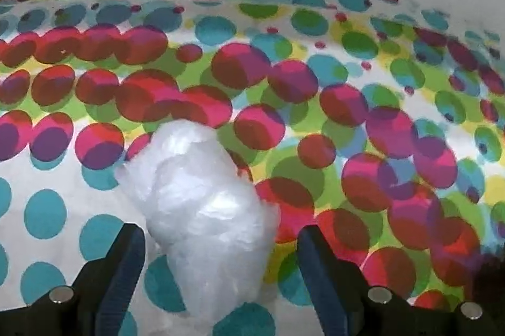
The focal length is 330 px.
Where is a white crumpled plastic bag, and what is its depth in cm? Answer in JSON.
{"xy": [202, 212], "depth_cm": 10.1}
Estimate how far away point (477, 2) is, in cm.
18.4
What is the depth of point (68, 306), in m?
0.07
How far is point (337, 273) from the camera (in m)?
0.08
